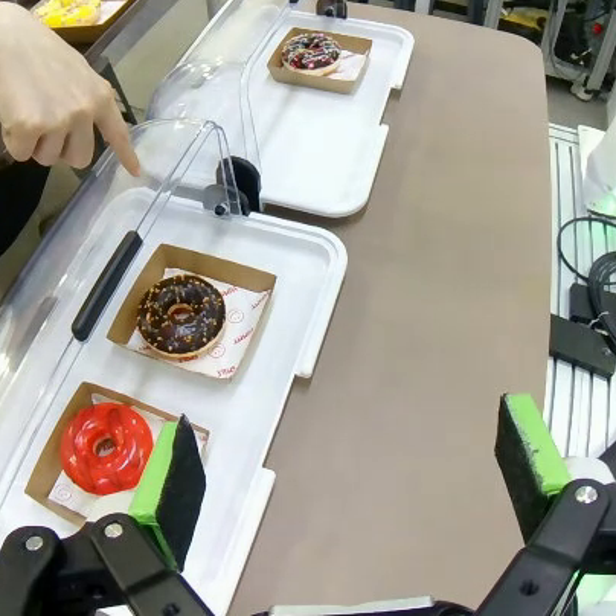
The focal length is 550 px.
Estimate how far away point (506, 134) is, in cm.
76.9
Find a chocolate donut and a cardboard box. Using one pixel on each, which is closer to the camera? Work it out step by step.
Chocolate donut: pixel (182, 310), depth ≈ 55.9 cm
Cardboard box: pixel (357, 44), depth ≈ 87.0 cm
Comparison: 55.9 < 87.0
Closer: chocolate donut
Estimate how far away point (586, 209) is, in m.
0.877
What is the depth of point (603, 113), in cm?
222.0
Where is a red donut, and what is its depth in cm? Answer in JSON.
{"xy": [107, 441], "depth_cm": 47.9}
